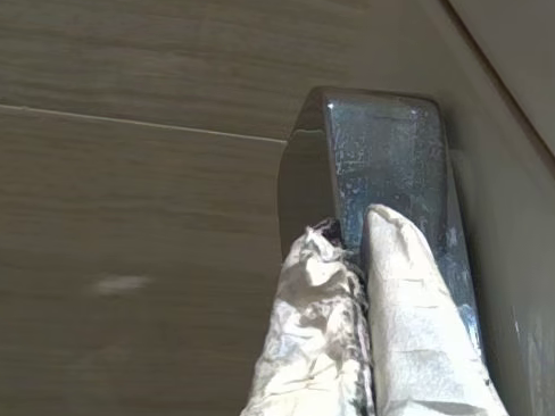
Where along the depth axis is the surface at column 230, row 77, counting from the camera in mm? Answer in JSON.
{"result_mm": 358}
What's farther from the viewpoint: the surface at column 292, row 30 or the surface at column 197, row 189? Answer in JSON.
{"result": "surface at column 197, row 189"}
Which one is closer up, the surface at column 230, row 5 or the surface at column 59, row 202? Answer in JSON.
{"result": "surface at column 230, row 5"}
